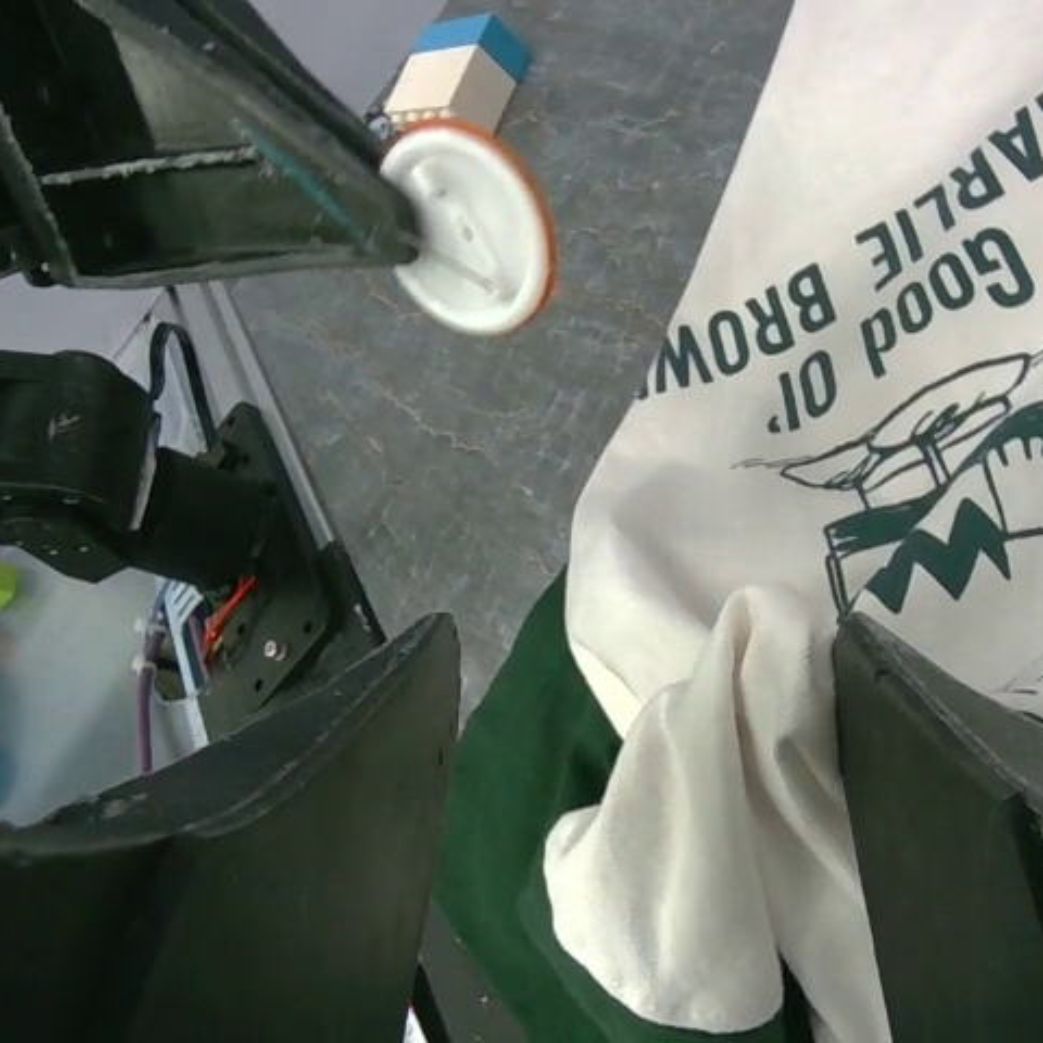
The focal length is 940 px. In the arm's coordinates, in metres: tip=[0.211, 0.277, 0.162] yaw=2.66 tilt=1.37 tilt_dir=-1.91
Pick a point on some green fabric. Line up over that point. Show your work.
Green fabric: at (539, 744)
Spot straight below the gripper: (923, 762)
Error right in the picture: about -0.148 m
Error up in the picture: about 0.026 m
Picture right, in the arm's axes = (cos(yaw), sin(yaw)) = (cos(2.66), sin(2.66)) = (-0.886, 0.463)
Picture up, in the arm's axes = (-sin(yaw), cos(yaw)) = (-0.463, -0.886)
Move = error right * picture right + error up * picture up = -0.148 * (-0.886, 0.463) + 0.026 * (-0.463, -0.886) = (0.119, -0.092) m
Goal = tip + move = (0.211, 0.277) + (0.119, -0.092) = (0.330, 0.185) m
Length of the move = sqrt(0.119^2 + (-0.092)^2) = 0.150 m
Already lined up (within 0.02 m)? 0.150 >= 0.02, so no
